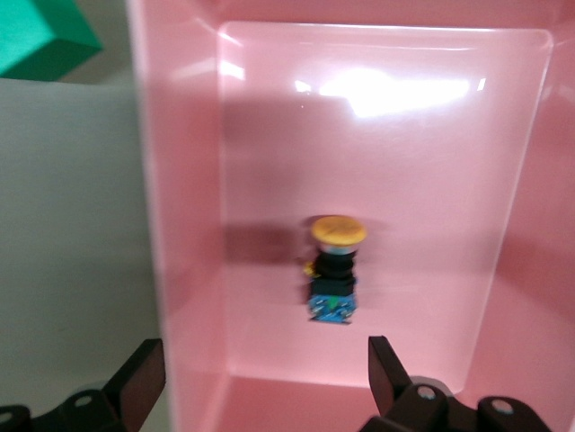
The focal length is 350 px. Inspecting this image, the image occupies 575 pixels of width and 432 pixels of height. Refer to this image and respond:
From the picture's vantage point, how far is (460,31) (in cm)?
21.9

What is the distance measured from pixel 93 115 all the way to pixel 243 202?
0.419 feet

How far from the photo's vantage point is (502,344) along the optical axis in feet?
0.837

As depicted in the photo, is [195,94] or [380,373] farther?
[195,94]

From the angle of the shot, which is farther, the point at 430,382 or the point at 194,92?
the point at 430,382

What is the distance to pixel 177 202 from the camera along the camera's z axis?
8.04 inches

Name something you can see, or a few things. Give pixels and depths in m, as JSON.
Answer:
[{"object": "pink tray", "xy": [188, 270], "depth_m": 0.227}, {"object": "button", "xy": [334, 268], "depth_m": 0.258}]

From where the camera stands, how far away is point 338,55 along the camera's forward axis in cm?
23.0

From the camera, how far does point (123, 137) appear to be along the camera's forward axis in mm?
261

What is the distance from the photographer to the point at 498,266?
0.868ft

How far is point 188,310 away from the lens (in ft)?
0.763

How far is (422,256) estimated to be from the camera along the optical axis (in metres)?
0.275

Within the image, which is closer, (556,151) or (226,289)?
(556,151)

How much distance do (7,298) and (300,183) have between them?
11.58 inches

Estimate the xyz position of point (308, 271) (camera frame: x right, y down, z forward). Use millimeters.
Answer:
(15, 42, 272)

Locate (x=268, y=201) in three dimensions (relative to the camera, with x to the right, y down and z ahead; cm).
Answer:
(-1.7, -1.3, 27.0)

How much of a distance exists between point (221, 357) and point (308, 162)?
193 millimetres

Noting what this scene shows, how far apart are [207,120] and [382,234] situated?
0.507 ft
